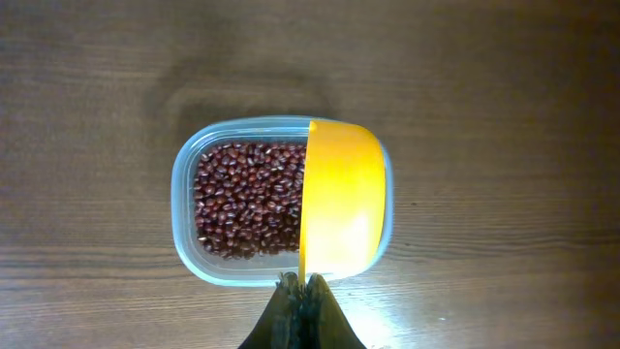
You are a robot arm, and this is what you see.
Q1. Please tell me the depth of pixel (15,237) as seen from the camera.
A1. 25.8 cm

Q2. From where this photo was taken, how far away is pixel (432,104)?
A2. 33.2 cm

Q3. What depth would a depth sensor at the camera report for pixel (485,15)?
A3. 34.3 cm

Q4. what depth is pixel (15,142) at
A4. 25.7 cm

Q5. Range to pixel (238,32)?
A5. 29.1 cm

